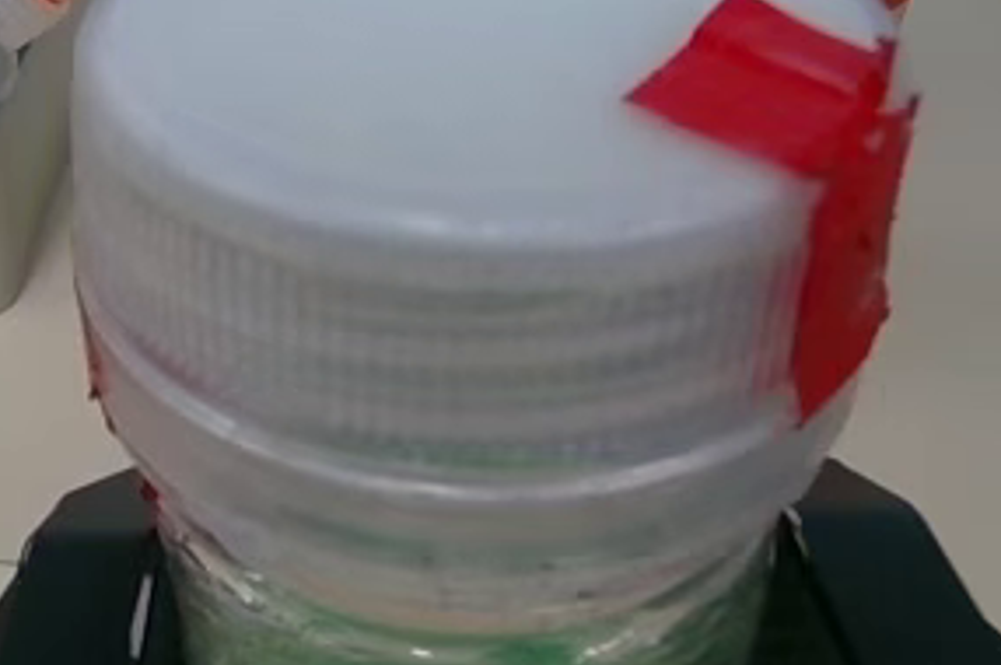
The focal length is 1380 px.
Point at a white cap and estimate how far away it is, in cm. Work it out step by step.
Location: (442, 320)
Endpoints: (77, 199), (797, 285)
Size in pixels = sqrt((797 - 77)**2 + (285 - 199)**2) = 725 px
True size ~ 3.1 cm
Distance from the camera = focal length * true size / size in pixels = 1380 * 3.1 / 725 = 5.9 cm
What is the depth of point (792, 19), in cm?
6.5
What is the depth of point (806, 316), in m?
0.058
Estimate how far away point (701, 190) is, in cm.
5.6
